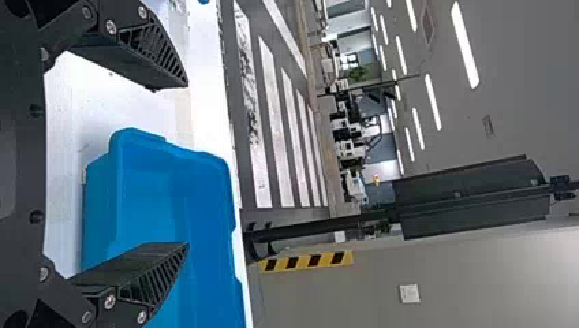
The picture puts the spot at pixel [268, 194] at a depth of 3.11 m.
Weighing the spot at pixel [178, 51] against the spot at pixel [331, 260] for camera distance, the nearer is the spot at pixel [178, 51].
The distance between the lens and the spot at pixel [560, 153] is 2.69 m.
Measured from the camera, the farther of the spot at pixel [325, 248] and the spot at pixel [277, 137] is the spot at pixel [277, 137].
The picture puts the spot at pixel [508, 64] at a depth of 3.28 m.
